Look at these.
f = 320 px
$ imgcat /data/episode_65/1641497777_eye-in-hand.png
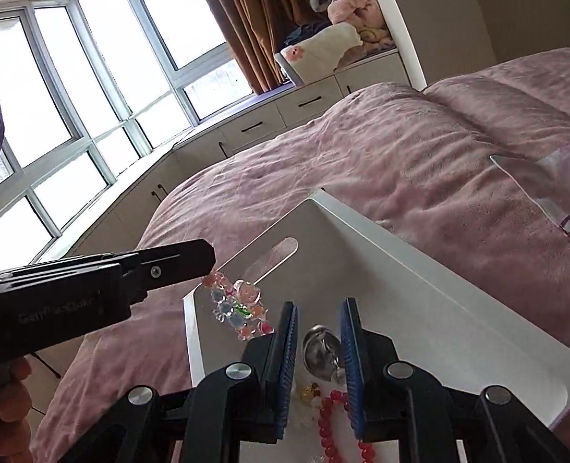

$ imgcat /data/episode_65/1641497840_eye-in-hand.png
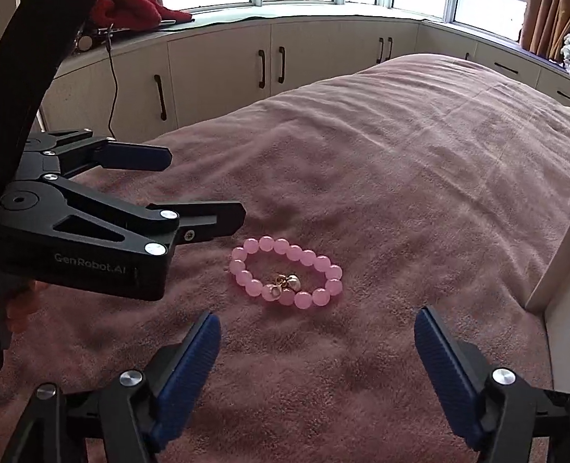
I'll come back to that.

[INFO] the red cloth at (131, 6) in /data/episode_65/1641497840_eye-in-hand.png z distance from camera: 662 mm
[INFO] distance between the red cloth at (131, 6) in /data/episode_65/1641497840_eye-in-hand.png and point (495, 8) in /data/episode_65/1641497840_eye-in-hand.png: 2137 mm
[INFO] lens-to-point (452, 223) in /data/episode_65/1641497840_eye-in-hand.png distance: 250 mm
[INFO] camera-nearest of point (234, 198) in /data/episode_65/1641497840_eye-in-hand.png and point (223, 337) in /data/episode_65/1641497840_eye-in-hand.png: point (223, 337) in /data/episode_65/1641497840_eye-in-hand.png
